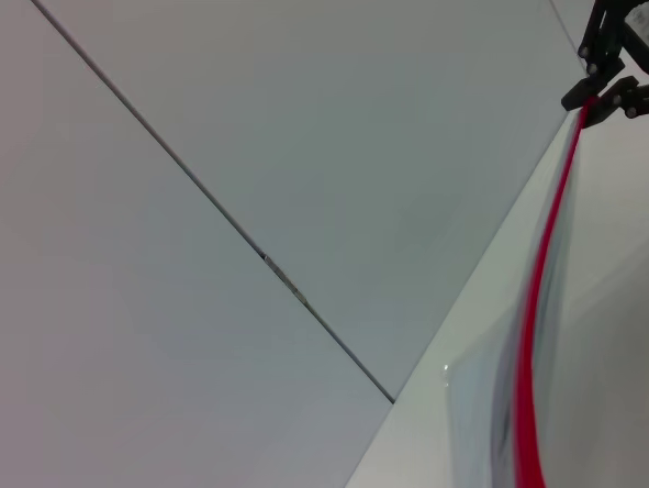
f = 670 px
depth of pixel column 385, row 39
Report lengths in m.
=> about 0.492 metres
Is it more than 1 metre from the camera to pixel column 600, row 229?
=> no
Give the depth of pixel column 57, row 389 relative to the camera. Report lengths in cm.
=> about 35.5 centimetres
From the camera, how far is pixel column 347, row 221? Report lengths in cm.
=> about 47.5 centimetres
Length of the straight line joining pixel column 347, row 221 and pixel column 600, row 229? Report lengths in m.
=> about 0.192 metres
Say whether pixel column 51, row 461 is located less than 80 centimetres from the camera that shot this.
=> yes
